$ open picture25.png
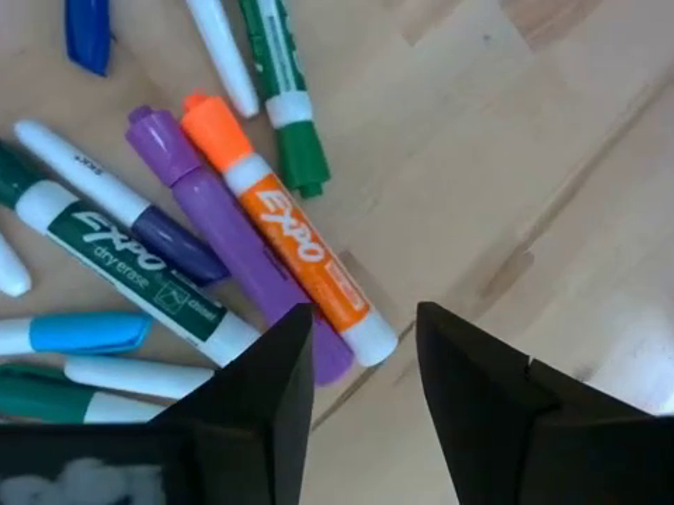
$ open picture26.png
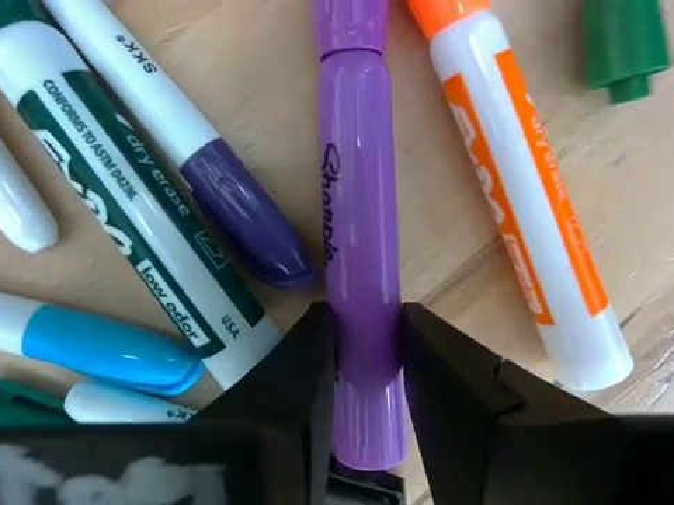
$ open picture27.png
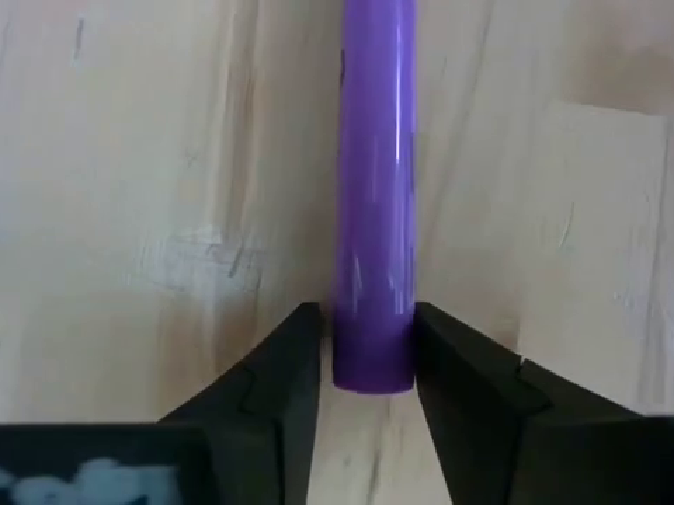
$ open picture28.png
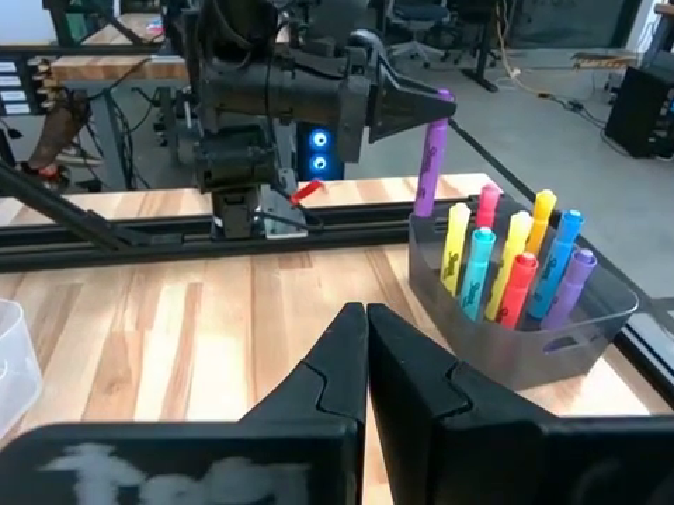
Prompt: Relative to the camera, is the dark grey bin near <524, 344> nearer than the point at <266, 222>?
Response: yes

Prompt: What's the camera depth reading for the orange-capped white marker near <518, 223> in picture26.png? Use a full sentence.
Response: The camera is separated from the orange-capped white marker near <518, 223> in picture26.png by 0.104m.

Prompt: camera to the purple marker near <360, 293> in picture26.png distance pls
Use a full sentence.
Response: The purple marker near <360, 293> in picture26.png sits 0.097m from the camera.

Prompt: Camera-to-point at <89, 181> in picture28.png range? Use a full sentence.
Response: By my estimate, the point at <89, 181> in picture28.png is 2.152m from the camera.

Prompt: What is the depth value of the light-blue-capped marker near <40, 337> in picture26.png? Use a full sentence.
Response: The photo places the light-blue-capped marker near <40, 337> in picture26.png at a depth of 0.096m.

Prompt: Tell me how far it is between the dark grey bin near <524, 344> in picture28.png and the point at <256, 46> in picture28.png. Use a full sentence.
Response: Taking depth into account, the dark grey bin near <524, 344> in picture28.png and the point at <256, 46> in picture28.png are 0.304m apart.

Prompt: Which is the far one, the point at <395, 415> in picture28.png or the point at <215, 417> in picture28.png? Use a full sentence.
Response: When the point at <395, 415> in picture28.png and the point at <215, 417> in picture28.png are compared by camera distance, the farther is the point at <215, 417> in picture28.png.

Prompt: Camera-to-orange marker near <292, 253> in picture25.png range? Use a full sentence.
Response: The range from the camera to the orange marker near <292, 253> in picture25.png is 0.168m.

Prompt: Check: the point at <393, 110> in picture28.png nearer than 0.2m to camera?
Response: no

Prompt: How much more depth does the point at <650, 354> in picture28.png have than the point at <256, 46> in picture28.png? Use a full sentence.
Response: The point at <650, 354> in picture28.png is farther from the camera than the point at <256, 46> in picture28.png by 0.081m.

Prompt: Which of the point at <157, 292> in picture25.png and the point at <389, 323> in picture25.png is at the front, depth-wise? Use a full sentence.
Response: Of the two, the point at <157, 292> in picture25.png and the point at <389, 323> in picture25.png, the one nearest the camera is the point at <157, 292> in picture25.png.

